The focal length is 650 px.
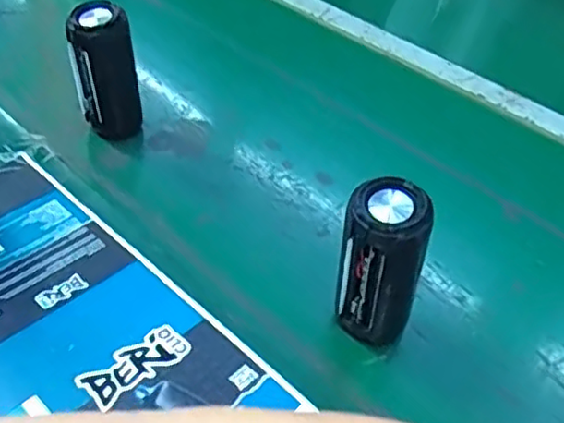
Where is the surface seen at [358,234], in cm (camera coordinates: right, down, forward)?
(5.6, 1.7, 48.0)

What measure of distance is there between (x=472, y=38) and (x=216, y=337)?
43.18 inches

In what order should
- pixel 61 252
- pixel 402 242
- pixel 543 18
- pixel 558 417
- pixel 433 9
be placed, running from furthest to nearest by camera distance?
pixel 433 9 > pixel 543 18 > pixel 61 252 > pixel 558 417 > pixel 402 242

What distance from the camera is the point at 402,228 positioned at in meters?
0.47

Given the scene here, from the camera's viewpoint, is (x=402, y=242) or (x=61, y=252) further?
(x=61, y=252)

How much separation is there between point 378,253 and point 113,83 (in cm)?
36.4

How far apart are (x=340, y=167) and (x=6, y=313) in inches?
14.96

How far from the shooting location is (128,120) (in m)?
0.73

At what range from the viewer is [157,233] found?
619 millimetres

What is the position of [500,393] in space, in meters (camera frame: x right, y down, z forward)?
(0.182, 0.152, 0.543)

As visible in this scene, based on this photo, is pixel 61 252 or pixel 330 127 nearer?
pixel 61 252

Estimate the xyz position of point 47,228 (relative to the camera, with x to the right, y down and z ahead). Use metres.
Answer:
(-0.219, 0.016, 0.606)

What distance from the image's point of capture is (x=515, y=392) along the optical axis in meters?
0.54

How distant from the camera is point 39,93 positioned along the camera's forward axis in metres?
0.86

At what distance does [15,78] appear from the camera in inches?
33.76

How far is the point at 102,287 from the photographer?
0.57 metres

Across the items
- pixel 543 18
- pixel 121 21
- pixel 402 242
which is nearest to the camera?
pixel 402 242

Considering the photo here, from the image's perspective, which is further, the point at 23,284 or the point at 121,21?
the point at 121,21

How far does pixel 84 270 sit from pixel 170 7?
61.1 cm

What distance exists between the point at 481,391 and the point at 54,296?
370mm

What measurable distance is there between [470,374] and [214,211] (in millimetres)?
287

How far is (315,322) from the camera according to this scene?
58.5cm

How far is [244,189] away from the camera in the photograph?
69.0 centimetres
